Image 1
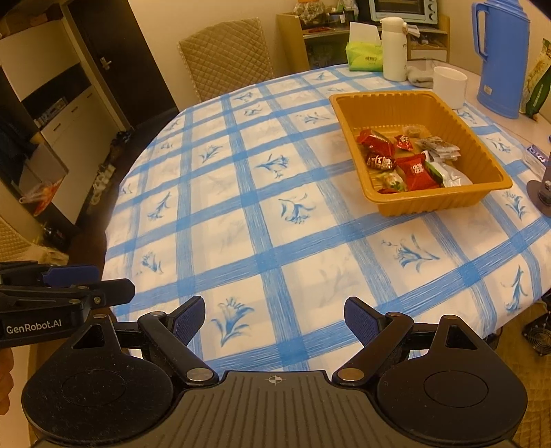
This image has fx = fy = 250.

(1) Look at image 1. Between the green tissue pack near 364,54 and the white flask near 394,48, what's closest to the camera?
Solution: The white flask
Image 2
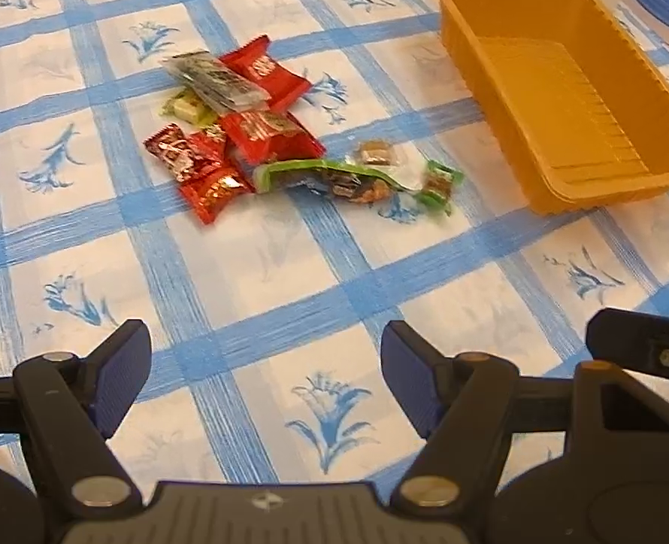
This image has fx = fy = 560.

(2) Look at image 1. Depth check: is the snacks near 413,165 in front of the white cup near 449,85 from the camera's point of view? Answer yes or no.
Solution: Yes
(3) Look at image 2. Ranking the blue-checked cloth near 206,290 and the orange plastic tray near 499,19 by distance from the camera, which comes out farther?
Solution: The orange plastic tray
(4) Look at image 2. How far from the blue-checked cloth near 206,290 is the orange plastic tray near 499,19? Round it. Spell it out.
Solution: Forty-one centimetres
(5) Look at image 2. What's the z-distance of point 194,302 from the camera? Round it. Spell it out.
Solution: Thirty-four centimetres
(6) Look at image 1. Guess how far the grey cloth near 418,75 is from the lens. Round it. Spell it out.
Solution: Fifty centimetres
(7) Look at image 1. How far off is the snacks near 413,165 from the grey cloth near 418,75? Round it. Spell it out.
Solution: Forty-two centimetres
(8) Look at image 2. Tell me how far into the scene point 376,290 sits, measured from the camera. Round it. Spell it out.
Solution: Thirty-seven centimetres
